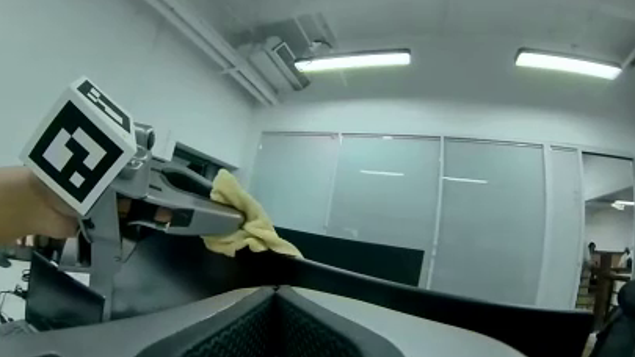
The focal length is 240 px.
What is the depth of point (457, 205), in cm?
209.2
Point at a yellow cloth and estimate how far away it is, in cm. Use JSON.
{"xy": [257, 232], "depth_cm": 23.2}
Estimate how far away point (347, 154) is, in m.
2.76
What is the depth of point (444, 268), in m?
2.00
